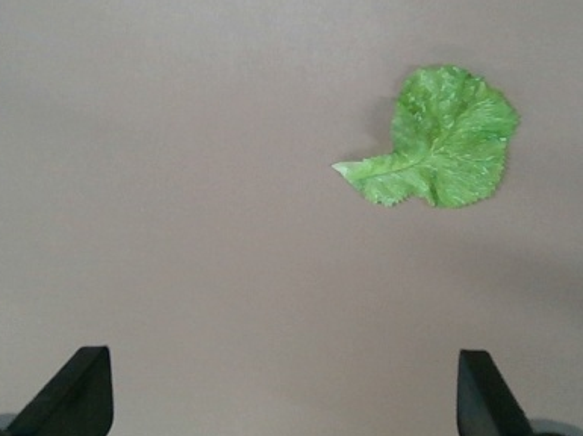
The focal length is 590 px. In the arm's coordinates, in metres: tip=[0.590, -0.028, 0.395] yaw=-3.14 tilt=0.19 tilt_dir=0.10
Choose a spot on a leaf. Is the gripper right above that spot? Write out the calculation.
Leaf: at (453, 127)
Spot straight below the gripper: (391, 180)
Error right in the image ≈ 0.056 m
Error up in the image ≈ 0.050 m
Image right, in the arm's axes = (cos(yaw), sin(yaw)) = (cos(-3.14), sin(-3.14)) = (-1.000, -0.002)
Image up, in the arm's axes = (-sin(yaw), cos(yaw)) = (0.002, -1.000)
Move = error right × image right + error up × image up = 0.056 × (-1.000, -0.002) + 0.050 × (0.002, -1.000) = (-0.056, -0.050) m
New position = tip + move = (0.590, -0.028) + (-0.056, -0.050) = (0.534, -0.078) m
Distance to move = √((-0.056)² + (-0.050)²) = 0.075 m
Lined up (within 0.02 m)? 0.075 ≥ 0.02, so no
